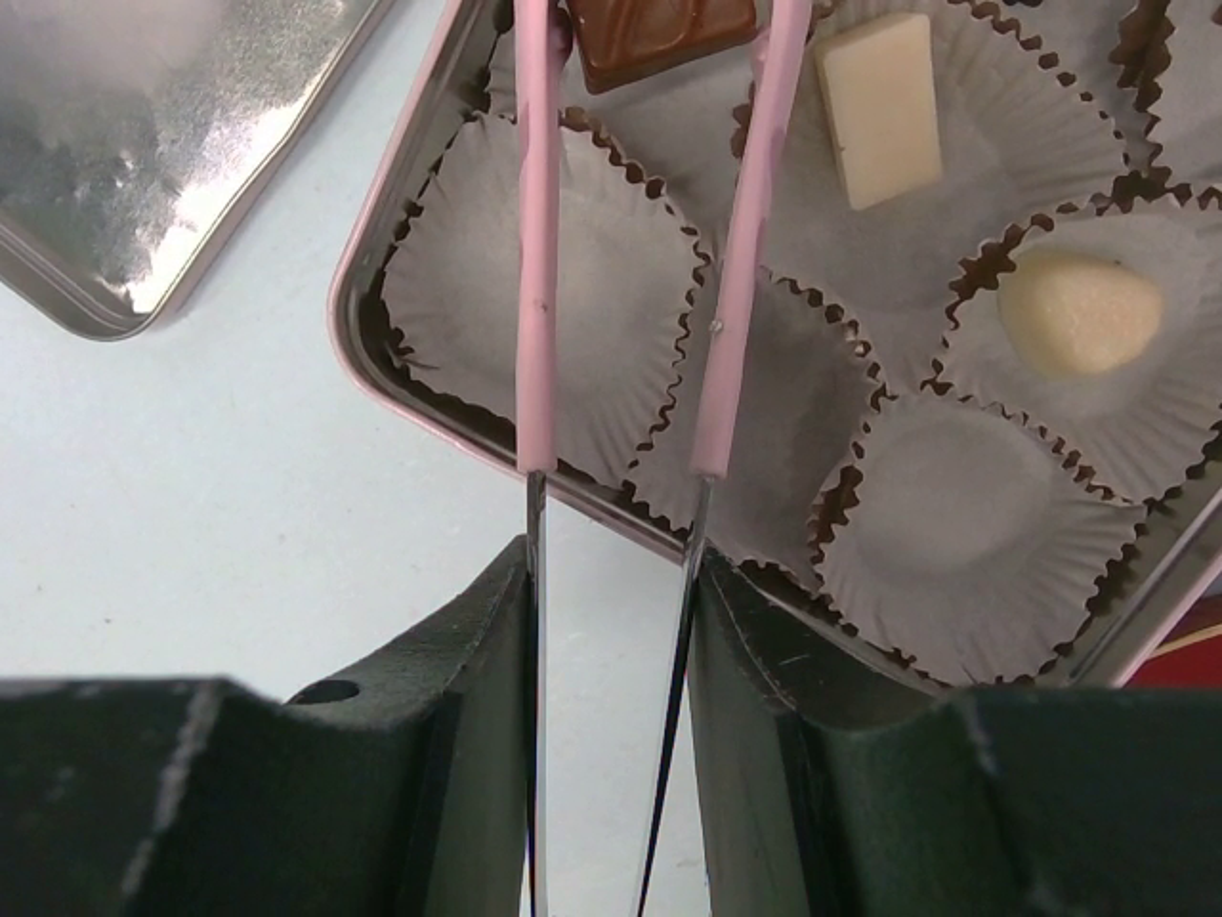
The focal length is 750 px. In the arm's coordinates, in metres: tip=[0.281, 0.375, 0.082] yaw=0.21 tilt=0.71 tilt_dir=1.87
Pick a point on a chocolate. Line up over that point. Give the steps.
Chocolate: at (631, 39)
Going straight down, the gripper lands at: (617, 533)
Error right in the image ≈ 0.003 m
Error up in the image ≈ 0.096 m
Image right, in the arm's axes = (cos(yaw), sin(yaw)) = (cos(0.21), sin(0.21)) = (0.978, 0.208)
Image up, in the arm's axes = (-sin(yaw), cos(yaw)) = (-0.208, 0.978)
Move = error right × image right + error up × image up = 0.003 × (0.978, 0.208) + 0.096 × (-0.208, 0.978) = (-0.017, 0.095) m
Goal = tip + move = (0.281, 0.375) + (-0.017, 0.095) = (0.264, 0.470) m
Distance to move = √((-0.017)² + 0.095²) = 0.097 m
Lined up to begin with (within 0.02 m)? 0.097 ≥ 0.02, so no
